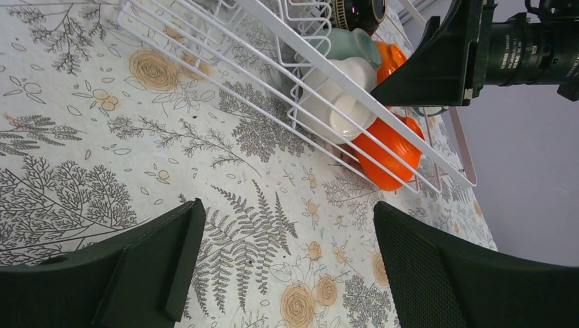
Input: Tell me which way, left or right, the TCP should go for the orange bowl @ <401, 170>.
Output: Right.
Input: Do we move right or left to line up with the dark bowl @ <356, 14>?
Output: Right.
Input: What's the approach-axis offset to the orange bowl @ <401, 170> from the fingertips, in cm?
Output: 14.7 cm.
